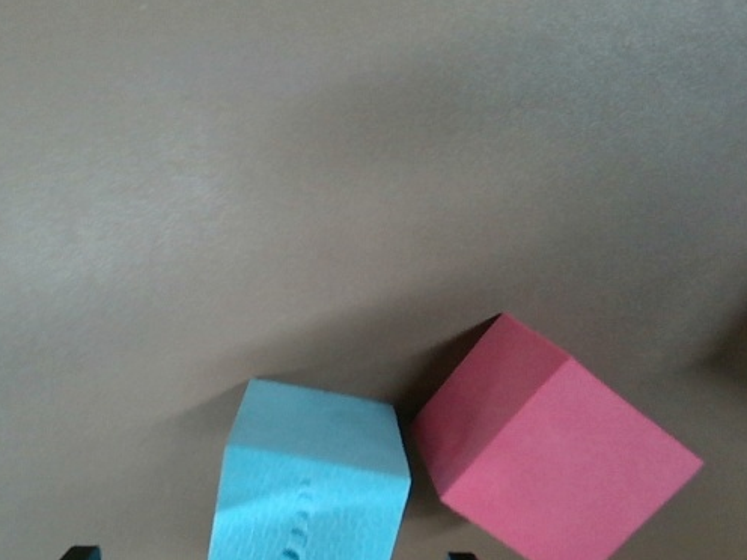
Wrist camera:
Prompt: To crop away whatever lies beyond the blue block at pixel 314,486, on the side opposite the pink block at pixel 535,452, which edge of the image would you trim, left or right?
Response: left

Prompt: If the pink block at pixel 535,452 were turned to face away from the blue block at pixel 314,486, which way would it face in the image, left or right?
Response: right

